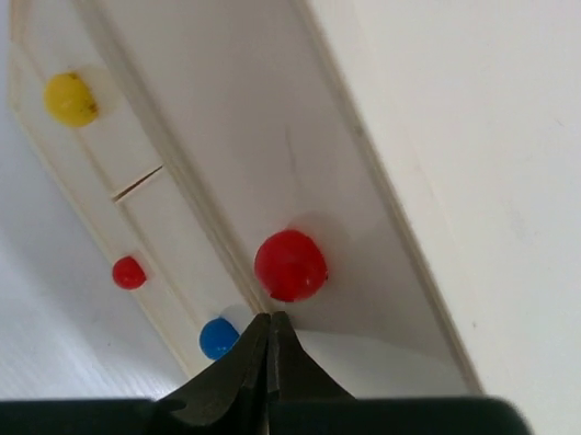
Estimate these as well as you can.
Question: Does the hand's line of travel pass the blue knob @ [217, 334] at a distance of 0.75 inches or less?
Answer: no

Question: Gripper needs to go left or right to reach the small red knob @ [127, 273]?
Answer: left

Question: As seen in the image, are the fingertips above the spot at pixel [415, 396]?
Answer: yes

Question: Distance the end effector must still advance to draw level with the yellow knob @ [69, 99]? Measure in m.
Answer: 0.060 metres

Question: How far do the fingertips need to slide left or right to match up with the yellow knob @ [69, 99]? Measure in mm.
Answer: 70 millimetres left

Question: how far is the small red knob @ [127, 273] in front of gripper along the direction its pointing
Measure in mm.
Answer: 63 millimetres

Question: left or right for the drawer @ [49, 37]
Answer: left

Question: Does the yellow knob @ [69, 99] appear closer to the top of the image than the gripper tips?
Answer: yes

